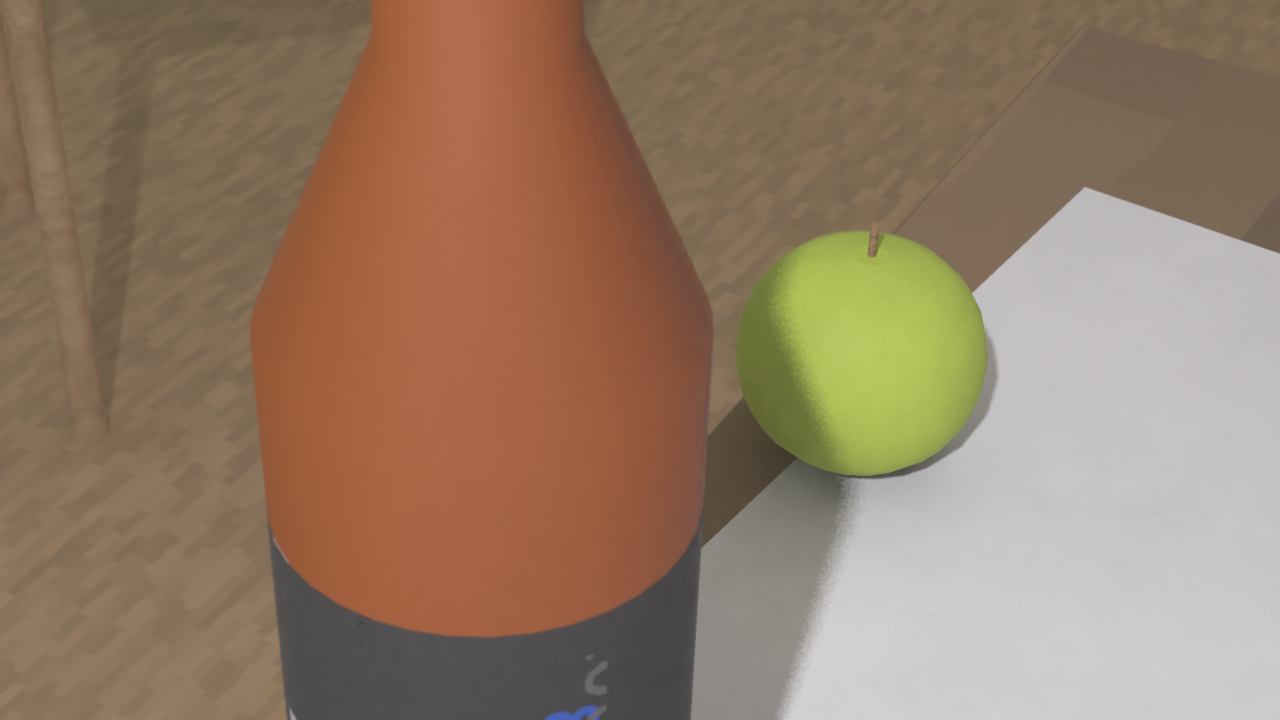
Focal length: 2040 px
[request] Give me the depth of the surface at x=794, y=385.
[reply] 0.57 m
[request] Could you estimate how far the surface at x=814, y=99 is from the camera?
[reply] 2.21 m
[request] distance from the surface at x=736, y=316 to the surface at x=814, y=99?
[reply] 0.43 m
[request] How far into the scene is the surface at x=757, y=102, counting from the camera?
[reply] 2.20 m
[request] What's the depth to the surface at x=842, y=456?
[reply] 0.58 m
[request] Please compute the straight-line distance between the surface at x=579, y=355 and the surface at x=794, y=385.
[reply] 0.27 m
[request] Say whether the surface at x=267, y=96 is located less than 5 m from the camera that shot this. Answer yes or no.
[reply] yes
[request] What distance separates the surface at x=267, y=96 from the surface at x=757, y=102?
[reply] 0.52 m
